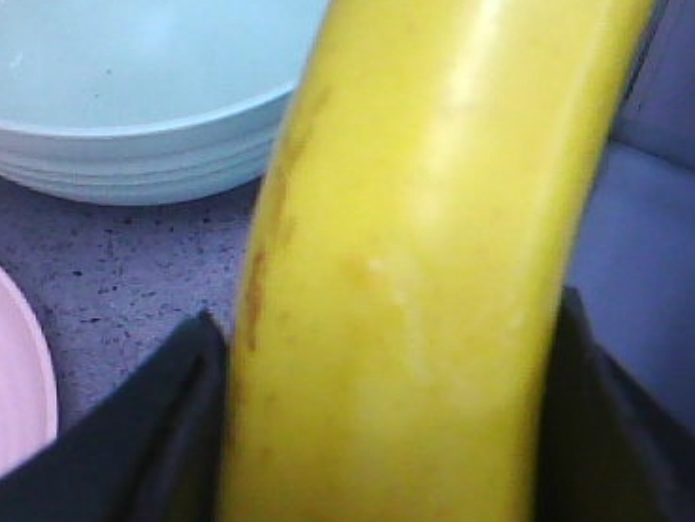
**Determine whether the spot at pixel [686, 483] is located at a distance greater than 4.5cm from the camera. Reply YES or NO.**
YES

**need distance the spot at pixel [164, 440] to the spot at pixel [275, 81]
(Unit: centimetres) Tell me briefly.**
30.3cm

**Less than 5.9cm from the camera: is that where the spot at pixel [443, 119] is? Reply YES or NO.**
NO

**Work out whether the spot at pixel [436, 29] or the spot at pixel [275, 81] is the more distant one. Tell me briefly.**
The spot at pixel [275, 81], by depth.

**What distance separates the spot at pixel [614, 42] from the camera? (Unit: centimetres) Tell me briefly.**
10.5cm.

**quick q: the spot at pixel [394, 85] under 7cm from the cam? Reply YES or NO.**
NO

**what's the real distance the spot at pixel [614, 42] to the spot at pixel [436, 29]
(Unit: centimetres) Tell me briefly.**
Close to 2.2cm.

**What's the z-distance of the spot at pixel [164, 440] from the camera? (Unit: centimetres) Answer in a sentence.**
The depth is 9.5cm.

